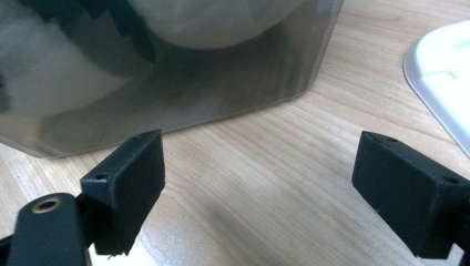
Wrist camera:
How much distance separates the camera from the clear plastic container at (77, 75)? 10 centimetres
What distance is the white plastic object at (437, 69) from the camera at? 14 centimetres
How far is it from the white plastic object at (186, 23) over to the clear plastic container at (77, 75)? 5 centimetres
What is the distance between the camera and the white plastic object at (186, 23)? 9 centimetres
